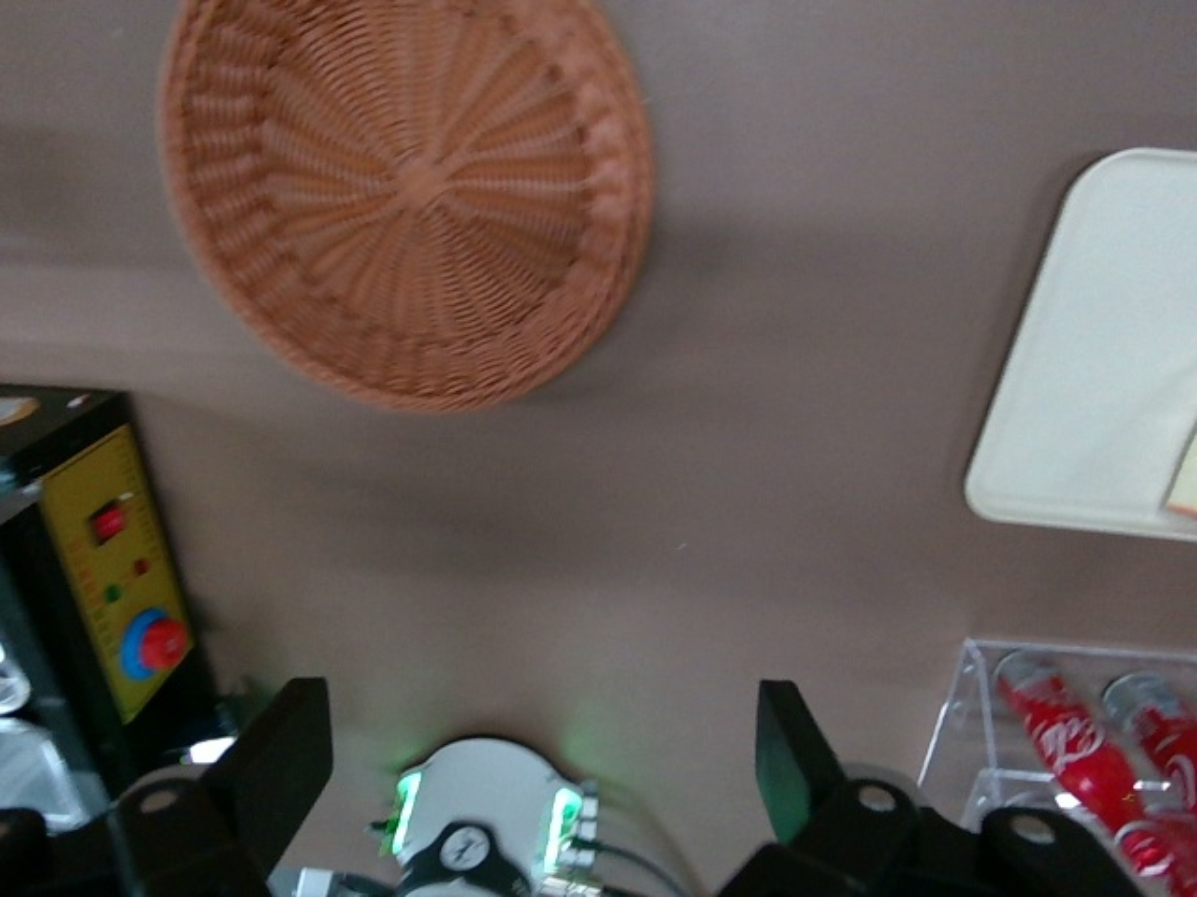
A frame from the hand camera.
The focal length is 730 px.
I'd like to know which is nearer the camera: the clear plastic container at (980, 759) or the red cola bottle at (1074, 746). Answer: The red cola bottle.
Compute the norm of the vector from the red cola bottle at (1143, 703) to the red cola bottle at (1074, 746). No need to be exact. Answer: 125 mm.
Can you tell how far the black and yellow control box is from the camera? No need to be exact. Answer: 544 mm.
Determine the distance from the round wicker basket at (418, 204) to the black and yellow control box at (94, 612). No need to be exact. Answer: 392 mm.
